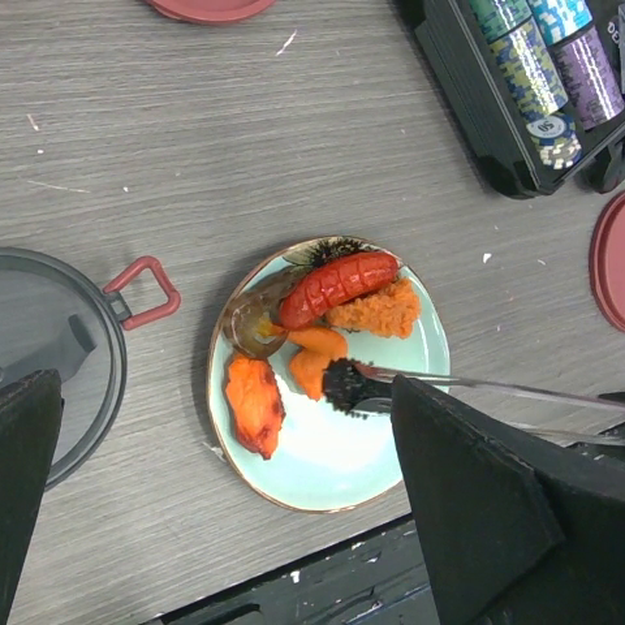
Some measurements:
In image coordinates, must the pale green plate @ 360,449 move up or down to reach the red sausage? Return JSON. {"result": "up"}
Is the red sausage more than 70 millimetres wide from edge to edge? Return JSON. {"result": false}
